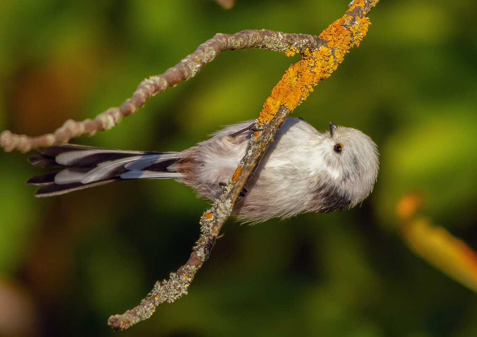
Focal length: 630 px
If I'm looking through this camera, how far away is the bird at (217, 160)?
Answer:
27.4 cm
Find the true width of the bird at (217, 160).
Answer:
3.8 cm
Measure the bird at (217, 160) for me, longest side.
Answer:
14.6 cm
